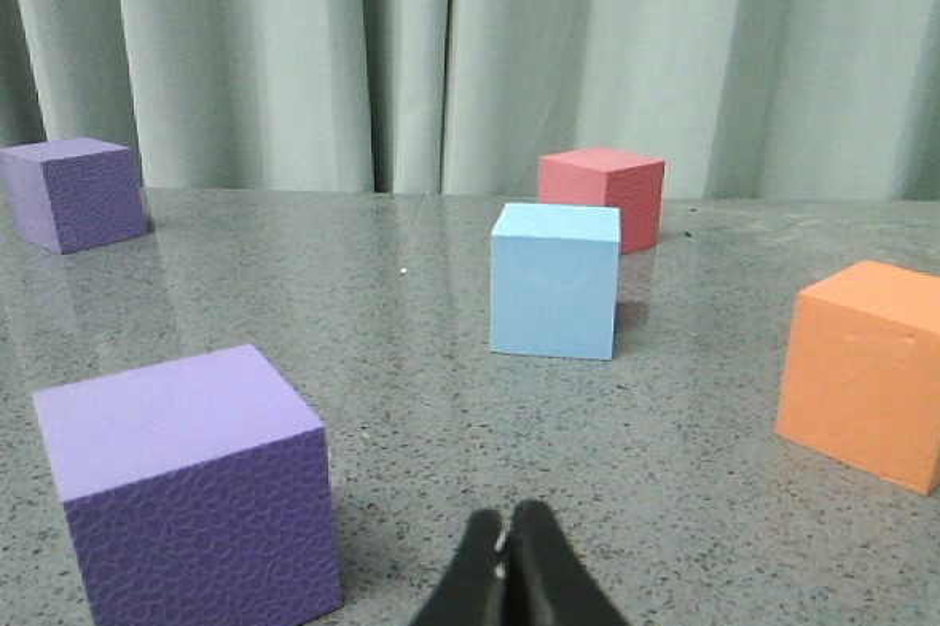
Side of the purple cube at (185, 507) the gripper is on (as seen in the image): right
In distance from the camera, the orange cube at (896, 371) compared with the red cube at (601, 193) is closer.
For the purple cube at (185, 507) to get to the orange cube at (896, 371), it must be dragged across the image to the right.
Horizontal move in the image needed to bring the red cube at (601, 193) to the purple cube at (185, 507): left.
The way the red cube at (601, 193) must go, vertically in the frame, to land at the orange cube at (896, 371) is down.
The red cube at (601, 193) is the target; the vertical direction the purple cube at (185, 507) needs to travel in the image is up.
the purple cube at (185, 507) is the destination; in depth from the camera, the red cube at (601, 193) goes closer
